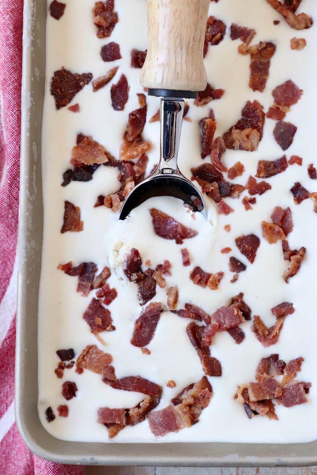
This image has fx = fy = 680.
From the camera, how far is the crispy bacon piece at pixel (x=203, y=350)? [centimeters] 34.7 cm.
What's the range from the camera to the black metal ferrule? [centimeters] 31.4 cm.
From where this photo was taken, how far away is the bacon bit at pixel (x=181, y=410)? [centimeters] 34.2 cm.
